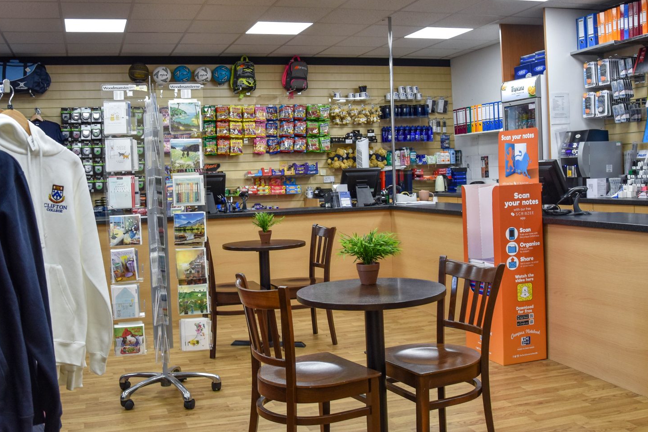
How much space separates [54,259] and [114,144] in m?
1.44

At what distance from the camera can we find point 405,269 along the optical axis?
6401 millimetres

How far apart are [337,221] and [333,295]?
379cm

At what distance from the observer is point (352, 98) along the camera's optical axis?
9147mm

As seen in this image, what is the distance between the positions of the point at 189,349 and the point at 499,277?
6.41 ft

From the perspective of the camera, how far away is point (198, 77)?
8887mm

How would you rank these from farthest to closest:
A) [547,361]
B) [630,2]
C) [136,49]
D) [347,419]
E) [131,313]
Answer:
[136,49] > [630,2] > [547,361] > [131,313] > [347,419]

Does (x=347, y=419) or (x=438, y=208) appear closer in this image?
(x=347, y=419)

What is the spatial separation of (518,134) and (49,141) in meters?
3.03

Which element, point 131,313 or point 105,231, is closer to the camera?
point 131,313

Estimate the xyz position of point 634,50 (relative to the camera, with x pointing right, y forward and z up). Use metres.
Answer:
(3.37, 7.17, 1.80)

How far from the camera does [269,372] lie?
2789 mm

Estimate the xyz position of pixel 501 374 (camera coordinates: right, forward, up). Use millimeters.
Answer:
(1092, 4130, -977)

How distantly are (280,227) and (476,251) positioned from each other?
2.50 meters

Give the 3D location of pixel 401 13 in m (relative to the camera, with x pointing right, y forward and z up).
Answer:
(0.86, 7.20, 2.26)

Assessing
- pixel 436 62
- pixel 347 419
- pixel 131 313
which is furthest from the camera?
pixel 436 62

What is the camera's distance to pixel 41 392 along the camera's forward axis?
1.66 metres

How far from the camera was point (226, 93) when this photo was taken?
9.16 meters

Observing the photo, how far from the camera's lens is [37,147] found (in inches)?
88.4

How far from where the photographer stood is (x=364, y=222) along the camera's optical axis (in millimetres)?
6710

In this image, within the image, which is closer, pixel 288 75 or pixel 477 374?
pixel 477 374

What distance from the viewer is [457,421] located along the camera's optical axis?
11.3ft

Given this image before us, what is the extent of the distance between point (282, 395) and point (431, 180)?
7.91 m
